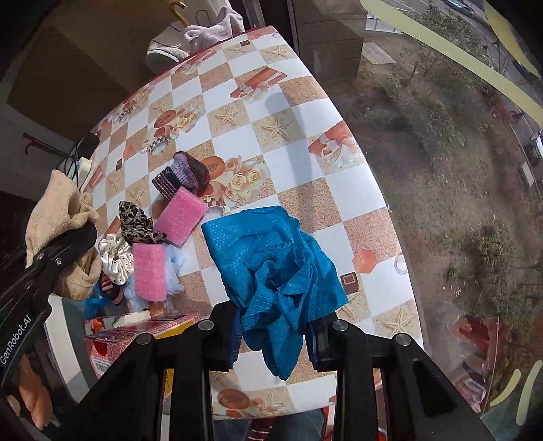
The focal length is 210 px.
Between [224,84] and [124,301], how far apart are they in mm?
425

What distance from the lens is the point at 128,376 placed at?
0.045 m

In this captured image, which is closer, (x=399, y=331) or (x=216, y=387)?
(x=399, y=331)

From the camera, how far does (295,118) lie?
0.919ft

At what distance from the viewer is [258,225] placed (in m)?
0.096

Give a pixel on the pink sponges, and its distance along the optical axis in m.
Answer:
(182, 218), 0.257 m

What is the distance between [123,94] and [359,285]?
1065 millimetres

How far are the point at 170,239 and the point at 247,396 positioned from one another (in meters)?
0.253

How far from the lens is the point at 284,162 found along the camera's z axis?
0.275 meters

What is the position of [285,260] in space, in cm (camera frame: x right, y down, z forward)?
(0.5, 1.3, 9.5)

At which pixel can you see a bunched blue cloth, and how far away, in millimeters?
(271,258), 94 millimeters

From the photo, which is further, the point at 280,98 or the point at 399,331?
the point at 280,98

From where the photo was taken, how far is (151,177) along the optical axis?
314 mm

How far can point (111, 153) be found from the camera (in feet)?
1.142

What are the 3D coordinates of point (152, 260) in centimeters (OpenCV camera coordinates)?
(-14.3, 3.4, 21.7)

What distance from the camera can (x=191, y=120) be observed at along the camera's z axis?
12.41 inches

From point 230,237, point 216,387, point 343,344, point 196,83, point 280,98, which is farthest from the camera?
point 196,83

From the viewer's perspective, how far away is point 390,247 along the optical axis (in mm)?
237

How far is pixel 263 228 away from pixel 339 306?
4.9 cm
